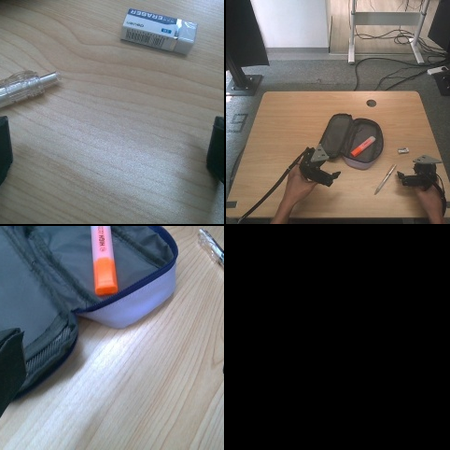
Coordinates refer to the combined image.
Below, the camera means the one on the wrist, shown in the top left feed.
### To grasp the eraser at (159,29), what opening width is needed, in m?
0.02 m

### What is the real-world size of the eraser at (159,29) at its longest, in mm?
43 mm

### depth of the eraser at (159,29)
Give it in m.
0.12 m

